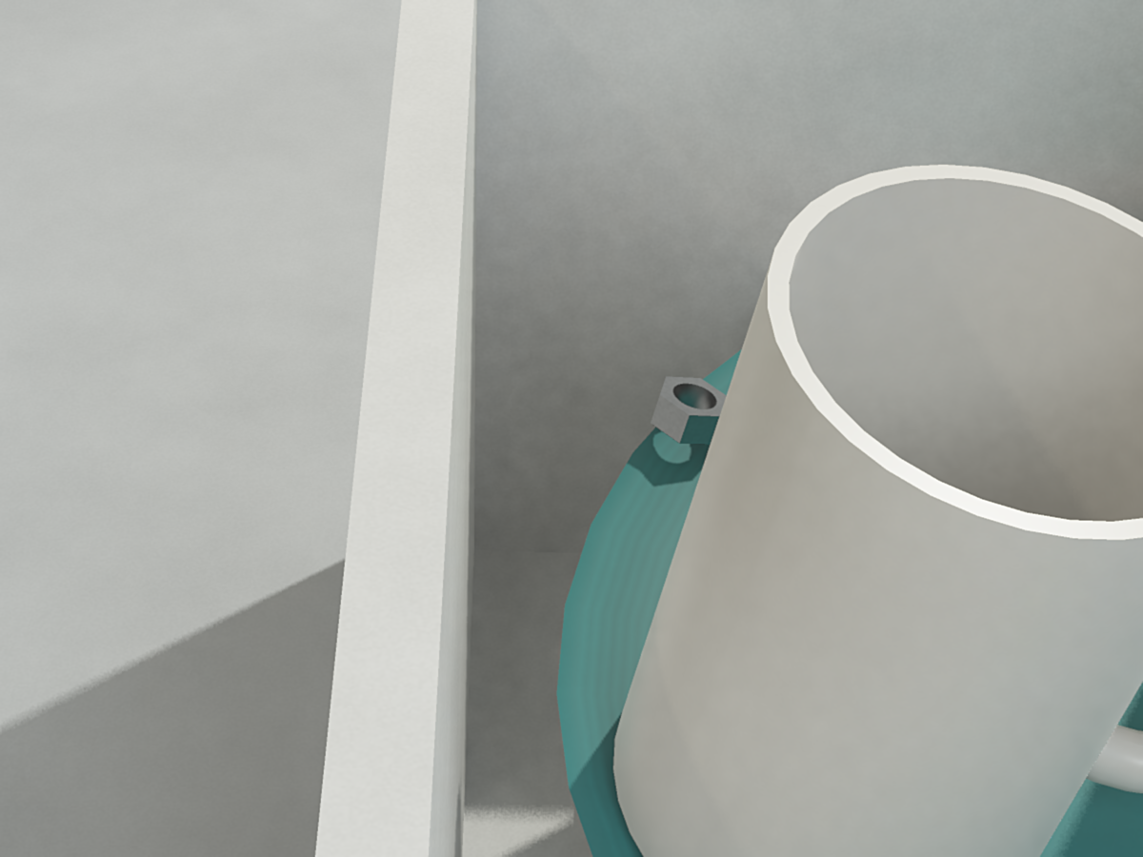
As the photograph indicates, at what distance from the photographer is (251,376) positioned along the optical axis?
60.8cm

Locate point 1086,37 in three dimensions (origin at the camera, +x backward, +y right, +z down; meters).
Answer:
(-0.463, 0.104, -0.079)

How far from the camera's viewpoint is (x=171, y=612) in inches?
21.29

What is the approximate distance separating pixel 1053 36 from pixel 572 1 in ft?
0.321

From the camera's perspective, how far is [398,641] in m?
0.301

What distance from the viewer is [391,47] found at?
73.7 centimetres

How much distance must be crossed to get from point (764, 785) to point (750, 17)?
0.182 m

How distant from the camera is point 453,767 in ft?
1.290

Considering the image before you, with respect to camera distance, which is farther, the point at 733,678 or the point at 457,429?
the point at 457,429

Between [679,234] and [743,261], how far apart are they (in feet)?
0.052

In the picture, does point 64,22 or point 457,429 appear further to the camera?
point 64,22

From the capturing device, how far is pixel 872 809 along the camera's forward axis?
332 mm

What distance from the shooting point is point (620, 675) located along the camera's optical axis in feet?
1.319

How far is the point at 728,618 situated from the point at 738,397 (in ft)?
0.109

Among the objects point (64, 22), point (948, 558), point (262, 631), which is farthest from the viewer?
point (64, 22)

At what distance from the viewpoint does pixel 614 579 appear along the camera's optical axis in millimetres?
416

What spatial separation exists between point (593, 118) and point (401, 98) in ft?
0.271

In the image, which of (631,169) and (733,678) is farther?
(631,169)

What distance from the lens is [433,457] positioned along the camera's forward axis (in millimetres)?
329

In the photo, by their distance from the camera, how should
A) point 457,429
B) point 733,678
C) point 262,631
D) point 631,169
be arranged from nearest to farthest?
point 733,678 → point 457,429 → point 631,169 → point 262,631

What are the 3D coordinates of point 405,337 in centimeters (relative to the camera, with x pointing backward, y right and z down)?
(-34.9, -2.5, -1.4)

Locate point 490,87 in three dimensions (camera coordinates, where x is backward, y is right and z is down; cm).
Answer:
(-47.0, -1.7, -7.0)

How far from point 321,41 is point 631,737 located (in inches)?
16.39
